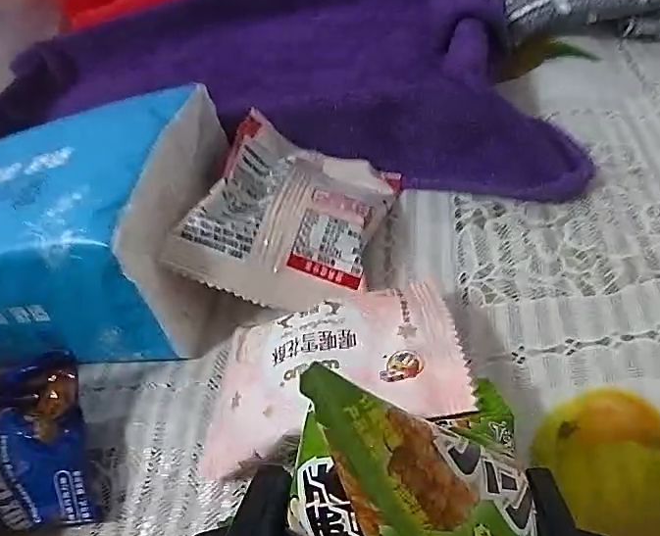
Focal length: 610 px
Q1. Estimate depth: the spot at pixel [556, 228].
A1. Maybe 19.4 centimetres.

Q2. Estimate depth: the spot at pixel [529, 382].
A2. Maybe 15.6 centimetres.

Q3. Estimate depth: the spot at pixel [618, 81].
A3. Maybe 25.1 centimetres.

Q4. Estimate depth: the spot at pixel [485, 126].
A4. Maybe 20.5 centimetres.

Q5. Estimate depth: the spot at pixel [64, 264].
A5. Maybe 17.2 centimetres.

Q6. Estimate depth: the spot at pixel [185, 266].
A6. Maybe 18.6 centimetres.

